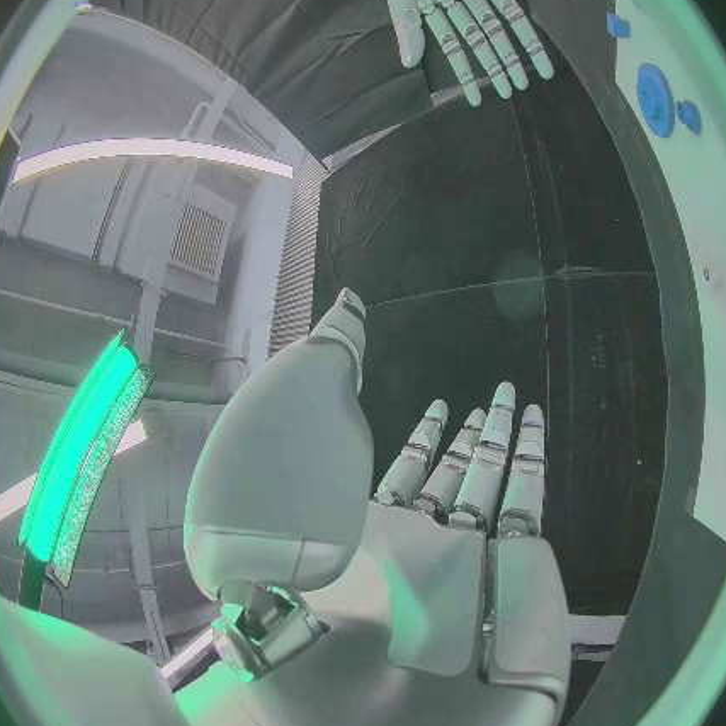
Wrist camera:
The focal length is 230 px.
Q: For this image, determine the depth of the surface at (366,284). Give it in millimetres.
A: 945
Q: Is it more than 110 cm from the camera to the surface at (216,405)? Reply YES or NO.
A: YES.
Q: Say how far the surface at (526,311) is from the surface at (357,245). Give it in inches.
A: 28.9
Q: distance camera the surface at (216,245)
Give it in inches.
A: 72.4
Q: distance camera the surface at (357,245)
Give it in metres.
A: 1.004
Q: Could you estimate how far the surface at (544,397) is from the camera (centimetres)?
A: 49.4
